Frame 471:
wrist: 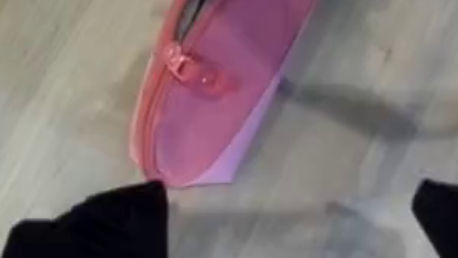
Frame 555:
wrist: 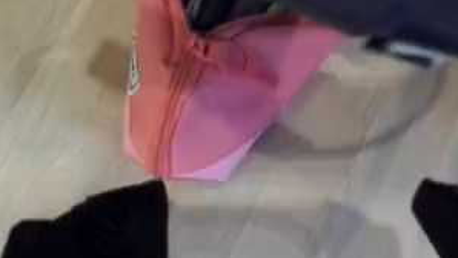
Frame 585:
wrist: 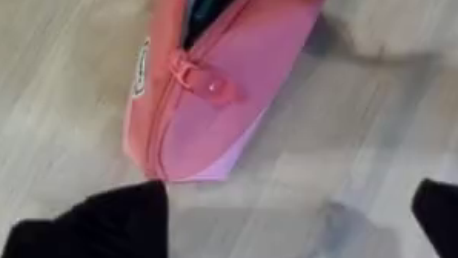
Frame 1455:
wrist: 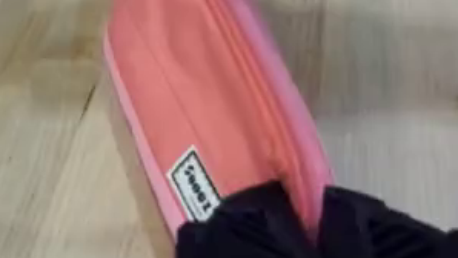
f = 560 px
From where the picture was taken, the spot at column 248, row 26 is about twenty-three centimetres away.
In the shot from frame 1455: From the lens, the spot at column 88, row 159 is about thirty-one centimetres away.
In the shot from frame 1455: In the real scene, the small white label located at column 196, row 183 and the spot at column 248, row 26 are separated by seven centimetres, point to point.
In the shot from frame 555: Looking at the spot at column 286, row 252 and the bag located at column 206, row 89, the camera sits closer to the bag located at column 206, row 89.
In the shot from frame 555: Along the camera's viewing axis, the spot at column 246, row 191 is thirty-eight centimetres out.
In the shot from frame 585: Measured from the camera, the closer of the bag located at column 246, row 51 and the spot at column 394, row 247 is the bag located at column 246, row 51.
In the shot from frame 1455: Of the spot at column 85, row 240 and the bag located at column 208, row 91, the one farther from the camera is the spot at column 85, row 240.
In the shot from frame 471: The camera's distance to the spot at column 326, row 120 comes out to forty centimetres.
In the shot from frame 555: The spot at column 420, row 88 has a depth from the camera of forty-one centimetres.
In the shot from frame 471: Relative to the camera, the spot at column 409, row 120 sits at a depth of forty centimetres.
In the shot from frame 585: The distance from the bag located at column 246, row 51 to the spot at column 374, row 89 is twelve centimetres.
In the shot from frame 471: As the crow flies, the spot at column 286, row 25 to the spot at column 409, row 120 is eleven centimetres.
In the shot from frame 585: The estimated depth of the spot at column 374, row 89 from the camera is forty-one centimetres.
